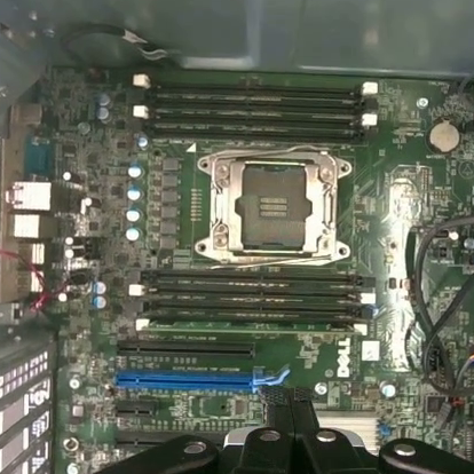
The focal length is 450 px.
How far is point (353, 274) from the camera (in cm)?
30.3
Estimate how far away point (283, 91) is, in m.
0.305
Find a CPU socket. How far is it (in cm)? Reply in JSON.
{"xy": [273, 196], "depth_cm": 30.3}
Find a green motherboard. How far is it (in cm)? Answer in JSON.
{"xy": [229, 246], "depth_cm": 30.0}
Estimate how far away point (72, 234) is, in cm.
30.2
